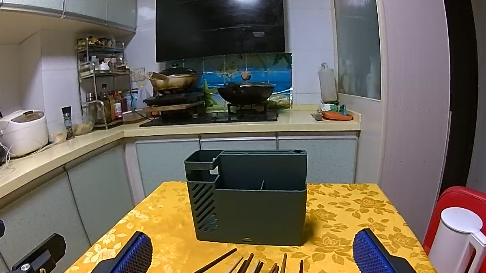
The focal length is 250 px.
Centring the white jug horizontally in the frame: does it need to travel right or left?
left
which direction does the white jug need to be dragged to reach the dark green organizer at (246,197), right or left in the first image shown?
left
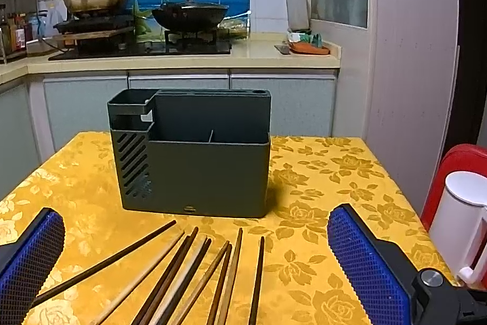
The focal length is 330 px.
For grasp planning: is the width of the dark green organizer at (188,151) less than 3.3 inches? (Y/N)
N
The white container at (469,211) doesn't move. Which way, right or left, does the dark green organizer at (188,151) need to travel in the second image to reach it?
right
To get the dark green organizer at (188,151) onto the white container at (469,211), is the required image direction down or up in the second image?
down
